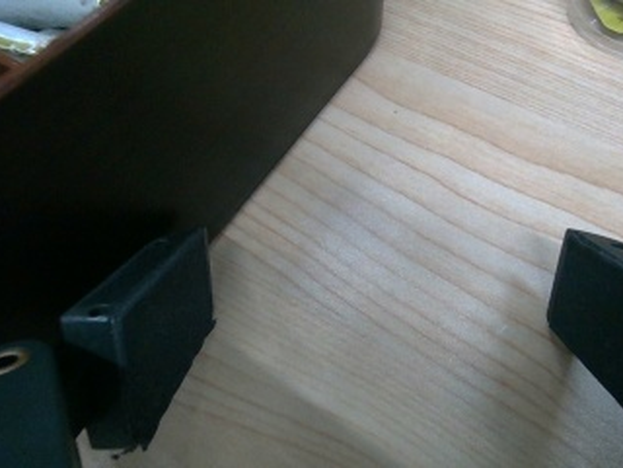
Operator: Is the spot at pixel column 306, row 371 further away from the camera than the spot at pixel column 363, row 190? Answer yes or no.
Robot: No.
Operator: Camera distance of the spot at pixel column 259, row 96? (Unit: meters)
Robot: 0.098 metres.
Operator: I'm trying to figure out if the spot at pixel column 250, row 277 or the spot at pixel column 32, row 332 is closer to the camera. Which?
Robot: The spot at pixel column 32, row 332.
